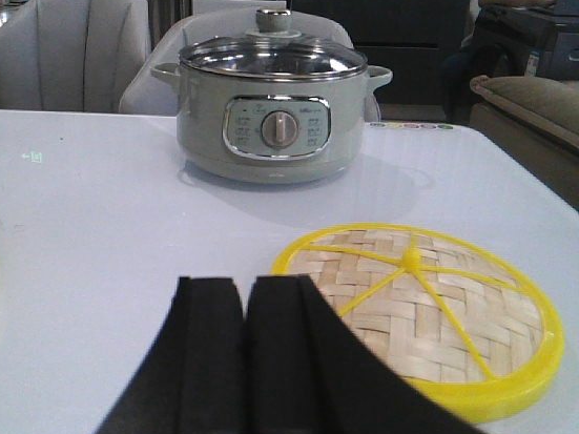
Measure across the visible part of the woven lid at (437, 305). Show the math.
Actual size ≈ 21.6 cm
Edge pixels: (336, 226), (545, 390)
Size in the image = √((545 − 336)² + (390 − 226)²) = 266 px
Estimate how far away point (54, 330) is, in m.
0.389
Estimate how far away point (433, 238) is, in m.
0.482
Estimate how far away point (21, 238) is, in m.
0.509
